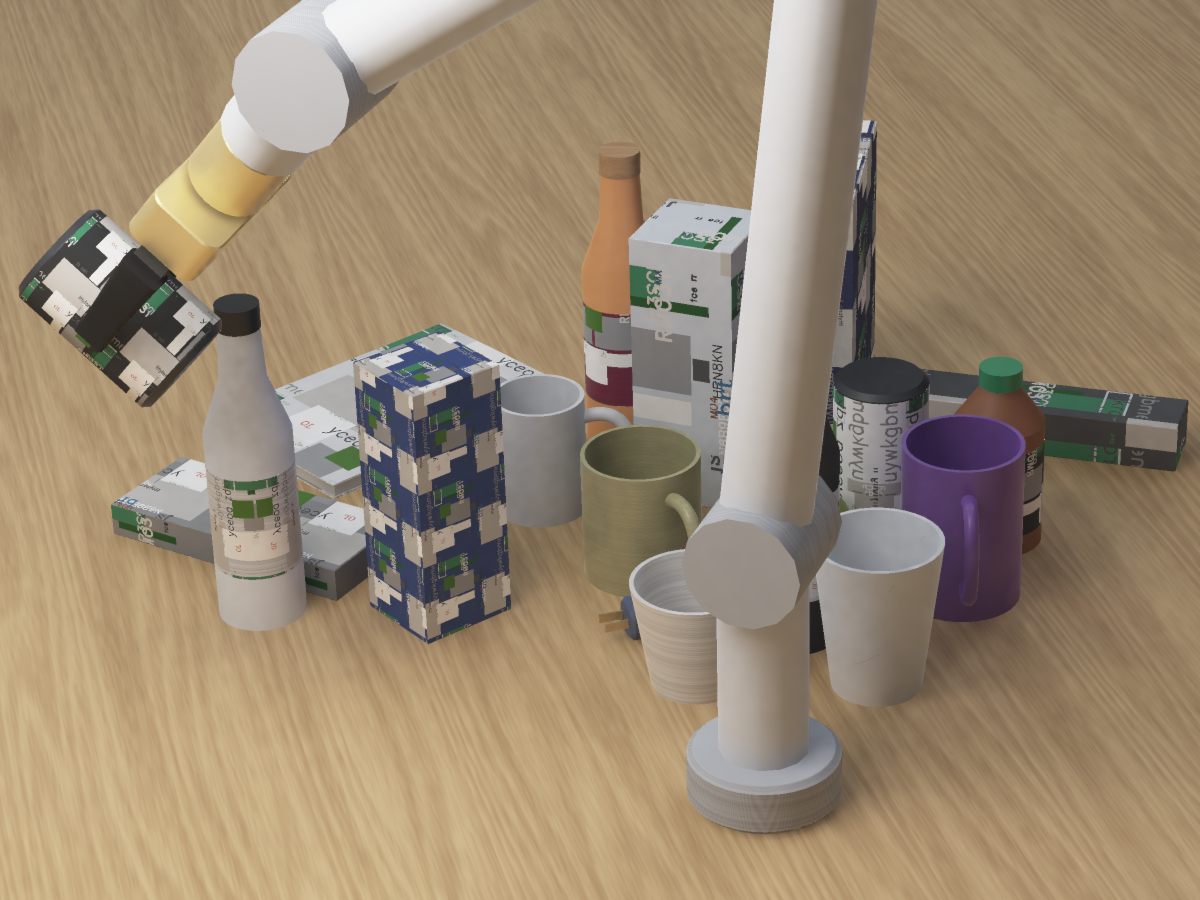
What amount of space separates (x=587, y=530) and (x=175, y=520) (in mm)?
296

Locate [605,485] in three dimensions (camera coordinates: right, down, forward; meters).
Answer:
(0.004, 0.024, 2.241)

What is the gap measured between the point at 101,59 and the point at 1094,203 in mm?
985

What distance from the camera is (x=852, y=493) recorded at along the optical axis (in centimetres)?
230.4

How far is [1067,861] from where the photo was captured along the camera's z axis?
1987 millimetres

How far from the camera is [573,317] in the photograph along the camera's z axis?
104.94 inches

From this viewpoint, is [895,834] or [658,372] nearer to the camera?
[895,834]

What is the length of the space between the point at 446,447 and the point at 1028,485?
41.2cm

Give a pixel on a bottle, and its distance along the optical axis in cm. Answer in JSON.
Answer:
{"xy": [251, 481], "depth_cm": 219.6}

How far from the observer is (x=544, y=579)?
2300 mm

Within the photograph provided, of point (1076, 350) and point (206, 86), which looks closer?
point (1076, 350)

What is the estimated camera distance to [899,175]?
2.897m

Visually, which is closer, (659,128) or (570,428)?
(570,428)

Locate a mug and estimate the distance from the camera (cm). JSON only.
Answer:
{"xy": [546, 447], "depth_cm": 233.5}

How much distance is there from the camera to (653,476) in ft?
7.604

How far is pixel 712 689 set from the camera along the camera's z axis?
2.147m

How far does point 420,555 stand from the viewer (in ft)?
7.207

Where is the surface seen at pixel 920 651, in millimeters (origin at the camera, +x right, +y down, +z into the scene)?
(205, 129, 2134)

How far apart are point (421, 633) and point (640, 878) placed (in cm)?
31.3
